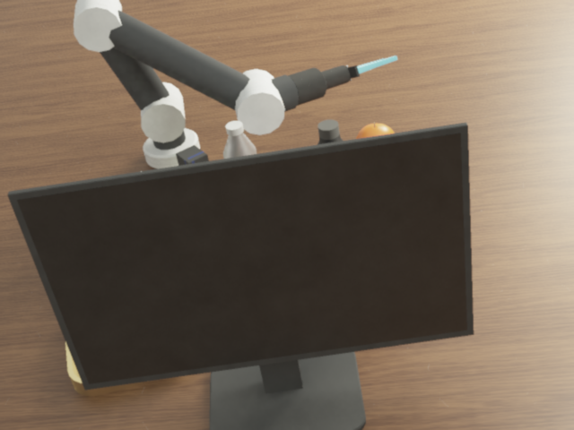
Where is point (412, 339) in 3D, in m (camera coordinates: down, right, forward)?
(0.171, 0.173, 1.249)

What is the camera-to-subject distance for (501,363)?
4.285ft

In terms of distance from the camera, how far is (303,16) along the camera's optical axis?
7.770 feet

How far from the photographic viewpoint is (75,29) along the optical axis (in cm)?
166.1

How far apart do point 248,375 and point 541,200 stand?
0.626 m

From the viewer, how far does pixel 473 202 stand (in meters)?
1.623

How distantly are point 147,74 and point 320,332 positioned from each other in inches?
29.68

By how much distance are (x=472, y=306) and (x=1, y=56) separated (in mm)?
1679

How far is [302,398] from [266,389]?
0.177ft

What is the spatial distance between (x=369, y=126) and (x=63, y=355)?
713 millimetres

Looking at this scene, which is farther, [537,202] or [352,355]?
[537,202]

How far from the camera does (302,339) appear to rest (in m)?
1.236

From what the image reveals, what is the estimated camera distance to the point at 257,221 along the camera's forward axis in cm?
111.6

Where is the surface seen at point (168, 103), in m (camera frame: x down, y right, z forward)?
(-0.220, -0.234, 1.781)

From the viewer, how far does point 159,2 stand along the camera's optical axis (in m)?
2.588

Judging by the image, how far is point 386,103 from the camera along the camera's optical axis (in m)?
1.947

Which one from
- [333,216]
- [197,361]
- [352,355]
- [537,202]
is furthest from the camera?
[537,202]

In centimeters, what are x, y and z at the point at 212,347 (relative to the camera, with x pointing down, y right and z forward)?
(18.1, -10.2, 123.6)

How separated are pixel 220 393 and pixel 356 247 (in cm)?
33.6

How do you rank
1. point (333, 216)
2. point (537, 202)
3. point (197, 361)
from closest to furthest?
point (333, 216), point (197, 361), point (537, 202)

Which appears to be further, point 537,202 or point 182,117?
point 182,117

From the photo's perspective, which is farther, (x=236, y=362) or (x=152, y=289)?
(x=236, y=362)

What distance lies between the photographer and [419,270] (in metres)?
1.176
